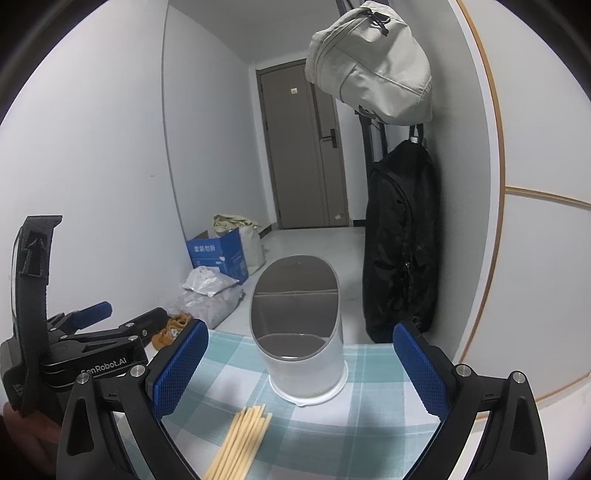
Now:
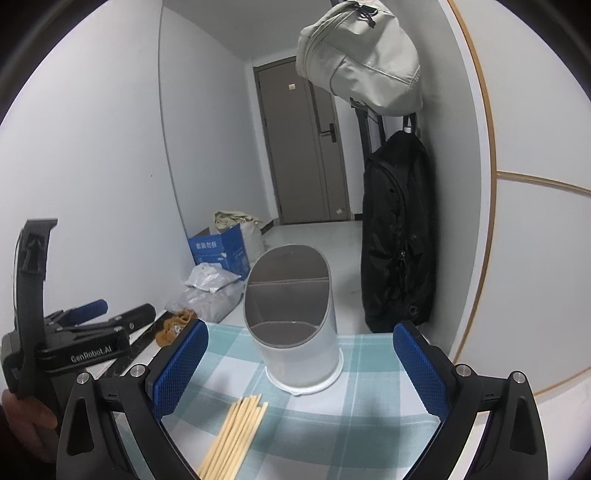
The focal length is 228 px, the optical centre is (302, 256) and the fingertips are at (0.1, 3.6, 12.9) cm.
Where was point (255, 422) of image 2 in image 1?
[260, 432]
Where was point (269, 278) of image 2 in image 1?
[276, 289]
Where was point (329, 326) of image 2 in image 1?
[337, 338]
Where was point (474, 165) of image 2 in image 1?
[483, 179]
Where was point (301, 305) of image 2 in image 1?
[309, 317]
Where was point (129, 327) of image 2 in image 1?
[142, 334]
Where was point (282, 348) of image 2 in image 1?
[289, 361]
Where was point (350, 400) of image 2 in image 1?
[355, 411]
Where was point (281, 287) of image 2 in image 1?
[289, 298]
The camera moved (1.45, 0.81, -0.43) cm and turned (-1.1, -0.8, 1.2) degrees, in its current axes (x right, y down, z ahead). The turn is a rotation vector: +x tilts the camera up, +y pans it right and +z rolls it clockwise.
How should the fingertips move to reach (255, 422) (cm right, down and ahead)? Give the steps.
Same point in image 1: (260, 432)
Lens distortion: too large to triangulate
Depth: about 23.4 cm
Right of the camera: about -6.0 cm
Down from the camera: about 21.4 cm
From the fingertips = (right, down, depth) - fingertips = (-6.0, 21.4, 23.4) - (0.1, 3.6, 12.9) = (-6.1, 17.8, 10.5) cm
Between the fingers? no
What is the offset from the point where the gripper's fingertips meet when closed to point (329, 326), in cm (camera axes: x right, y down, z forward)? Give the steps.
Same point in image 1: (337, 338)
Lens distortion: too large to triangulate
Depth: about 24.8 cm
Right of the camera: about 3.0 cm
Down from the camera: about 7.8 cm
From the fingertips = (right, down, depth) - fingertips = (3.0, 7.8, 24.8) - (0.1, 3.6, 12.9) = (2.9, 4.2, 11.9) cm
Between the fingers? no
